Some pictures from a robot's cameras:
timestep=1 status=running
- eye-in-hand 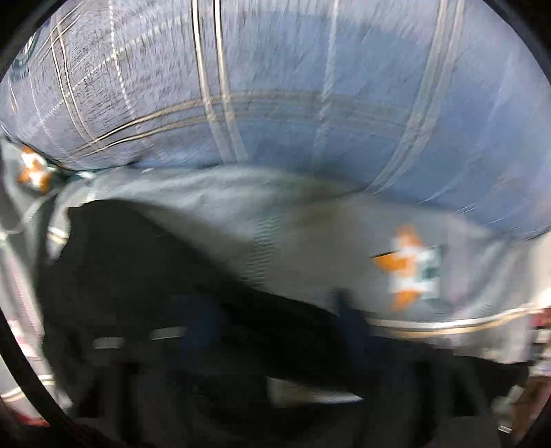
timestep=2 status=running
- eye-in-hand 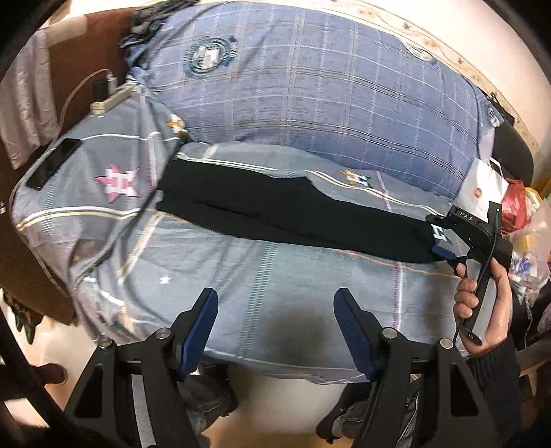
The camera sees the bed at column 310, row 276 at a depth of 12.6 in.
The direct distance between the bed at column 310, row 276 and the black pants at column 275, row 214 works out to 4.7 in.
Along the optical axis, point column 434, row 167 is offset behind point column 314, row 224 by 6.1 in.
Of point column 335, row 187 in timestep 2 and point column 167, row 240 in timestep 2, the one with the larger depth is point column 335, row 187 in timestep 2.
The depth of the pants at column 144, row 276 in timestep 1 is 5.9 in.
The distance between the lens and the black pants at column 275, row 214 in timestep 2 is 14.2 in.
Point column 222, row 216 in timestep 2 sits 13.9 in from the camera.
